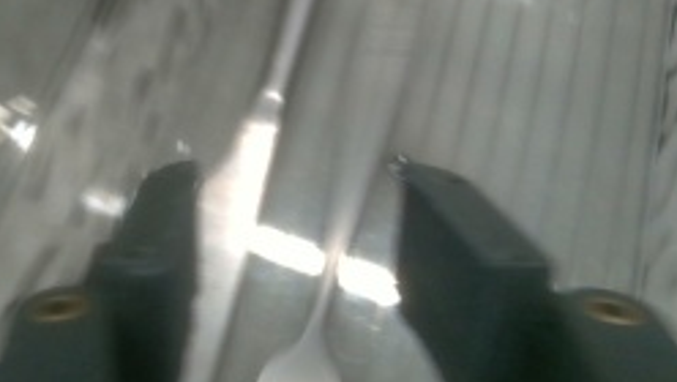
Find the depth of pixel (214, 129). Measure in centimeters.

Its depth is about 19.3 centimeters.

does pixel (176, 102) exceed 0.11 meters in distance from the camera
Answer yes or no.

yes

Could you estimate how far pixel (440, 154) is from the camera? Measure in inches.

That's 7.8 inches.

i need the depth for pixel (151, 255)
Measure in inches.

It's roughly 2.8 inches from the lens.

